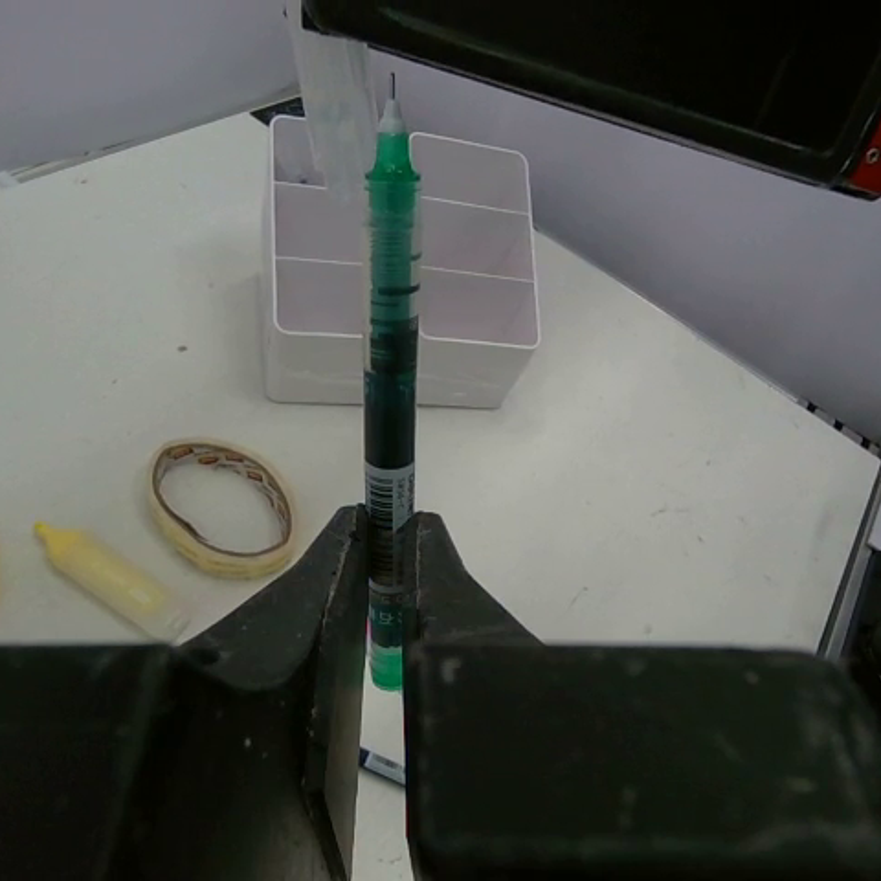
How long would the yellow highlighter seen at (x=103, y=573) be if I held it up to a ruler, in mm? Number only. 102
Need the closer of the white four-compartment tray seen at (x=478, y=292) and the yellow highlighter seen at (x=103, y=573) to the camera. yellow highlighter
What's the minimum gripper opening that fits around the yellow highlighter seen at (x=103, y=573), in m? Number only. 0.025
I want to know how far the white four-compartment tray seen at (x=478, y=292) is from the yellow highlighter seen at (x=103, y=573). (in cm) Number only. 31.2
